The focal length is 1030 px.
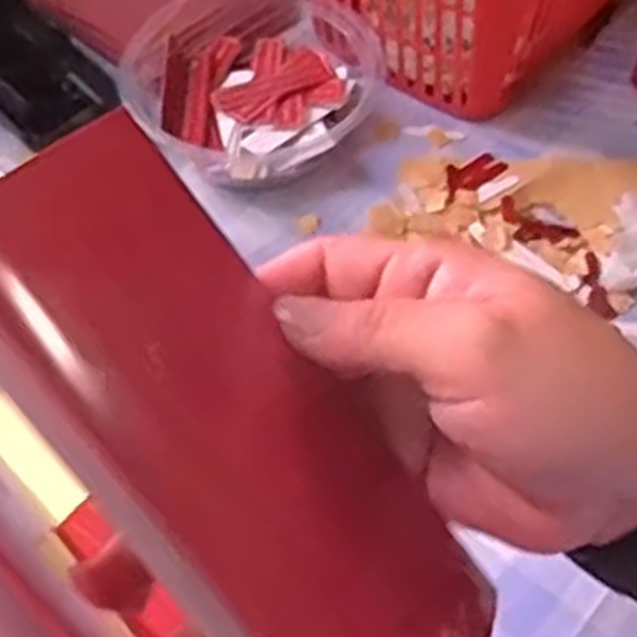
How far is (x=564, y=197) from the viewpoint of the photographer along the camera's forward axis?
1.527 feet

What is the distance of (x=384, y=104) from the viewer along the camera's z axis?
502mm

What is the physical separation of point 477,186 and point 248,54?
0.128 meters

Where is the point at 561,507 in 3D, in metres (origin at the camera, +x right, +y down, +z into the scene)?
(0.062, 0.048, 0.270)

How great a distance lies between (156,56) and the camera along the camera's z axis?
18.68 inches

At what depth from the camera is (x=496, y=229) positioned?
0.442m

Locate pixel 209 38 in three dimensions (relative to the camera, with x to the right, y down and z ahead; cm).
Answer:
(-5.3, -13.5, 48.7)

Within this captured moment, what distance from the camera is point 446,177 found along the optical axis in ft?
1.541

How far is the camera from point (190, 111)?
0.469m

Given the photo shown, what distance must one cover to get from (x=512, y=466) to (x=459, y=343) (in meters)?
0.035

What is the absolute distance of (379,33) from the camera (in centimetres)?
47.8

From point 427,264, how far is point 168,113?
0.719 feet

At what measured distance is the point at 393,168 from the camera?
478mm

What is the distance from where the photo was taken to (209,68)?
483 millimetres

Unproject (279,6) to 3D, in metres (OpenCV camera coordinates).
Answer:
(-0.019, -0.152, 0.493)

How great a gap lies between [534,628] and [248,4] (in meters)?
0.310

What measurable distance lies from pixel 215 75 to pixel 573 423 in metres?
0.290
